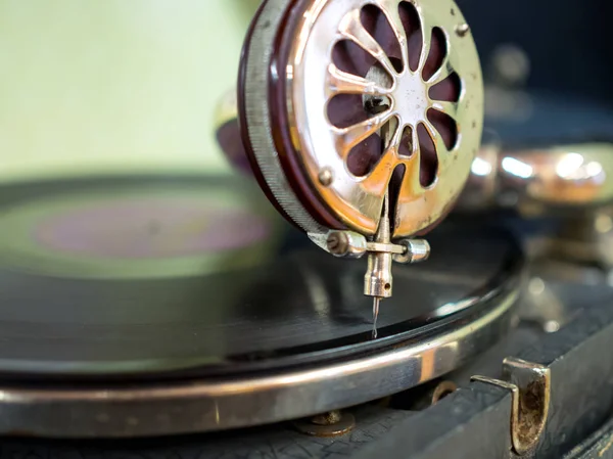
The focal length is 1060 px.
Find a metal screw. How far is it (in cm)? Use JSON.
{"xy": [327, 424], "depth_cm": 25.0}
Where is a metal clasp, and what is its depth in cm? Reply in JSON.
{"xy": [524, 400], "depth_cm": 25.8}
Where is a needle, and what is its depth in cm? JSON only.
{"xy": [375, 315], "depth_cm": 26.2}
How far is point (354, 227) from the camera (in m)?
0.25
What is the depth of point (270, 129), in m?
0.24
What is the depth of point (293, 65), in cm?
23.6
